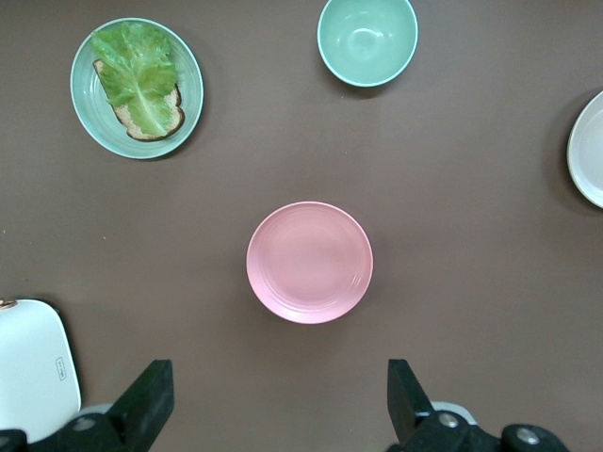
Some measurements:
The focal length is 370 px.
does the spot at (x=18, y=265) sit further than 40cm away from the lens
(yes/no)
Yes
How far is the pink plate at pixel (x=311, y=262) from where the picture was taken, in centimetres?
The pink plate at pixel (x=311, y=262) sits about 59.5cm away.
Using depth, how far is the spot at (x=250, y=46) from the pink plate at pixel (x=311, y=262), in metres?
The distance is about 0.344m.
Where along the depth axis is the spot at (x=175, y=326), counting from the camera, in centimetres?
62.2cm.
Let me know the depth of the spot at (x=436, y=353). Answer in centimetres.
It's about 61.4cm away.
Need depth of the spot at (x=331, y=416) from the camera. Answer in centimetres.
64.0cm or so.
